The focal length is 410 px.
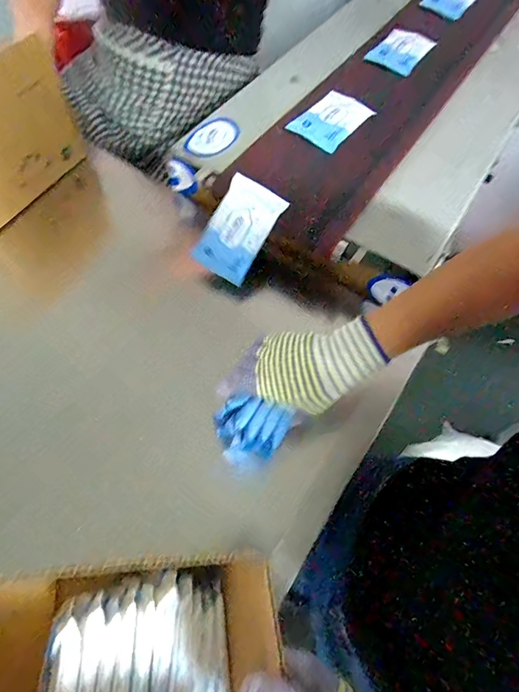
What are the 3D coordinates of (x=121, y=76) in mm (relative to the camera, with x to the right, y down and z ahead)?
(-285, -559, 847)

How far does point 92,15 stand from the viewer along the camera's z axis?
34.35 inches

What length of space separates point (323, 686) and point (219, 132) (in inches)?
27.44

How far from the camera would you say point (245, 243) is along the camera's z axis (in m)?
0.566

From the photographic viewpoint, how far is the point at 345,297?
0.644m

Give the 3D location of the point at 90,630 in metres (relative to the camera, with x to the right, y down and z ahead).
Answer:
(-0.131, 0.222, 0.319)

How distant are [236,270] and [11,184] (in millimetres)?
386

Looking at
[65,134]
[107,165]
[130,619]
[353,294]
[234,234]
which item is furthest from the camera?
[107,165]

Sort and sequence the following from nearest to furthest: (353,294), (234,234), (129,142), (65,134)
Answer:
1. (234,234)
2. (353,294)
3. (65,134)
4. (129,142)

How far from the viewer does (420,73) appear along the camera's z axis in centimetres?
86.0

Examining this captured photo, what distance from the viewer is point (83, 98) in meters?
0.909

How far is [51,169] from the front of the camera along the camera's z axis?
68.7cm

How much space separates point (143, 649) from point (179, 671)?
0.107 ft

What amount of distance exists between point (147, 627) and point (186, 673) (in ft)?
0.147

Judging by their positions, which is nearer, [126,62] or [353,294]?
[353,294]

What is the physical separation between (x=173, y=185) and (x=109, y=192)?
188 mm

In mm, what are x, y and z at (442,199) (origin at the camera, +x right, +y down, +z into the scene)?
(245, -196, 548)

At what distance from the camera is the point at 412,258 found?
2.154 feet

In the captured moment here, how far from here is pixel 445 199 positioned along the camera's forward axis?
21.53 inches

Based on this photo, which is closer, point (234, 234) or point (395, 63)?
point (234, 234)

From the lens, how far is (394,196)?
1.921ft

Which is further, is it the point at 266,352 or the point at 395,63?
the point at 395,63

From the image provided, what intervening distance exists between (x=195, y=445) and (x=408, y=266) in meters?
0.573
